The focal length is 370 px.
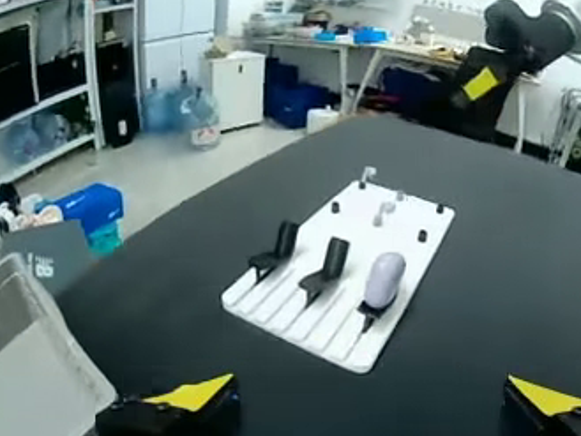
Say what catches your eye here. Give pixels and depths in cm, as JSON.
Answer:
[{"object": "case", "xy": [385, 279], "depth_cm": 29.9}]

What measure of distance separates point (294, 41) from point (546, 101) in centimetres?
214.6

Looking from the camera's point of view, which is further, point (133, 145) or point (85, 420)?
point (133, 145)

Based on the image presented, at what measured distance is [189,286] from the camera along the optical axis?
383 millimetres

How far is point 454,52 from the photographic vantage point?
2.458m

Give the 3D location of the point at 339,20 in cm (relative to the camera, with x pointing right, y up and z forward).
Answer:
(38.4, 192.8, 325.0)

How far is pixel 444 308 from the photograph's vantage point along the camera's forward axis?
34.2cm

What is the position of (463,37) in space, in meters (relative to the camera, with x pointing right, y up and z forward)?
(1.357, 1.557, 2.627)

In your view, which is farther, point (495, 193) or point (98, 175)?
point (98, 175)

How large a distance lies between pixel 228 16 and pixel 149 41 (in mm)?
868

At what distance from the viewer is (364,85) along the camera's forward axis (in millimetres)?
2815

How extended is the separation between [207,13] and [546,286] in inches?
147.63

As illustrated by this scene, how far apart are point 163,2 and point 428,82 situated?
2.386 metres

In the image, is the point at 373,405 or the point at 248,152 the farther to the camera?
the point at 248,152

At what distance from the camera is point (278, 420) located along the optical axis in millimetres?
251

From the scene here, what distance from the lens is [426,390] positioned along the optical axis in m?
0.263

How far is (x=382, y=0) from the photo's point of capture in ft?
9.648

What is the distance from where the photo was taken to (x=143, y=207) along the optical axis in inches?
82.80
